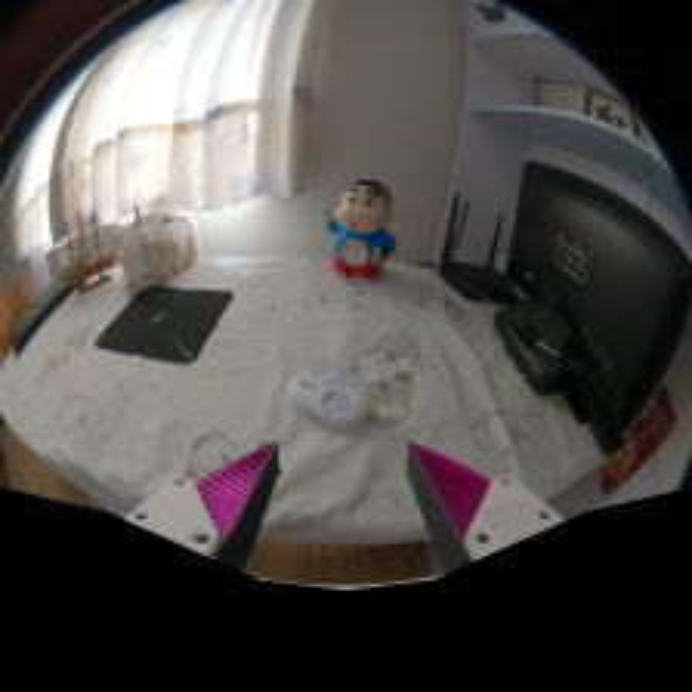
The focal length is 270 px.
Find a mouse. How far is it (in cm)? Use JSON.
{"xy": [322, 393], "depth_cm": 31.9}
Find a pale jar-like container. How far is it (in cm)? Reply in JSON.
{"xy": [156, 245], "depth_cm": 45.4}
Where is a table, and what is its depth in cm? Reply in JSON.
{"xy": [186, 418], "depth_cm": 28.3}
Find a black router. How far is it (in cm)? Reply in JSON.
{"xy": [480, 282], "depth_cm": 61.0}
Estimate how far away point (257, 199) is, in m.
0.759
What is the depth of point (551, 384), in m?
0.359
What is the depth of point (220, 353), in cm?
37.4
